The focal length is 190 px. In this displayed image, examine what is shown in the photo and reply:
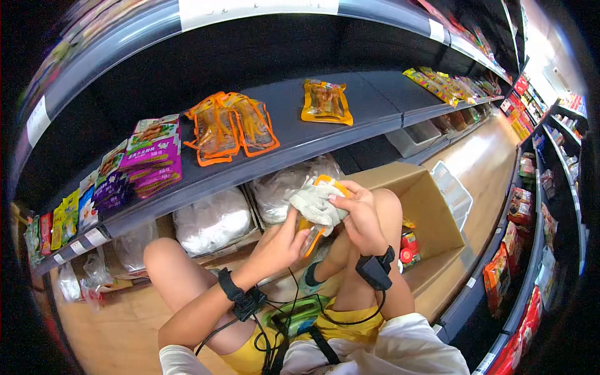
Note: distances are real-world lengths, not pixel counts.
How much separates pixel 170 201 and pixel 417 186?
0.77m

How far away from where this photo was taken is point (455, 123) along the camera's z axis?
107.1 centimetres

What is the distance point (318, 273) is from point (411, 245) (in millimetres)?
437

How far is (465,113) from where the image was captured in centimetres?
106.8

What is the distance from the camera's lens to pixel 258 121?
40.9 cm

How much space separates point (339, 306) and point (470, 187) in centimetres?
135.0

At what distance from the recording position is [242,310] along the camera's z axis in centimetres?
25.6

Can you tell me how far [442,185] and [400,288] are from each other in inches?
40.07

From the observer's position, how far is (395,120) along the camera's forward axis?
1.702ft

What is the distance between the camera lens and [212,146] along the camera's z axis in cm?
34.2

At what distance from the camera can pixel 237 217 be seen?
1.654 feet

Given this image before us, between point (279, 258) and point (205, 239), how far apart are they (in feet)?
1.00

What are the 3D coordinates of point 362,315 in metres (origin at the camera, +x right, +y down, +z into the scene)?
(0.129, 0.283, 0.319)

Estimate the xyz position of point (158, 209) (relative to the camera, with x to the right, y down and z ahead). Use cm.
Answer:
(-33.7, 6.7, 35.7)

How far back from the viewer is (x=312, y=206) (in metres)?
0.30

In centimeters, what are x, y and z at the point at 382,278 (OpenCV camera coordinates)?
(13.1, 15.7, 26.1)

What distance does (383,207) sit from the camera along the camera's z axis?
354 mm
